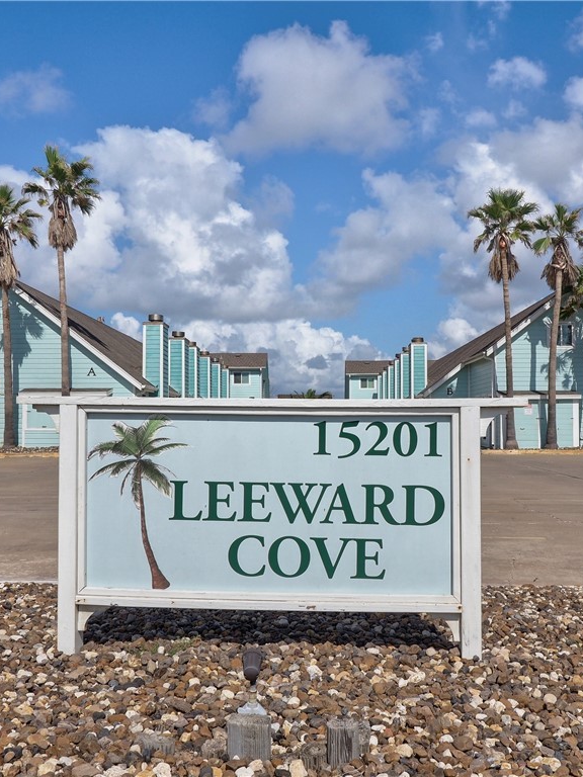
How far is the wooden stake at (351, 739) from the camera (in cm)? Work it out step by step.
Edges: (343, 717), (342, 765)
Physical size ≈ 19.5 cm
Size in pixels = √((343 − 342)² + (765 − 717)²) = 48 px
Focal length ≈ 740 px
Distance from the camera = focal length × physical size / size in pixels = 740 × 19.5 / 48 = 300.6 cm
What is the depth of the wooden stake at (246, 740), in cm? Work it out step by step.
Edges: (248, 714), (248, 762)
Physical size ≈ 19.5 cm
Size in pixels = 762 − 714 = 48 px
Distance from the camera = focal length × physical size / size in pixels = 740 × 19.5 / 48 = 300.6 cm
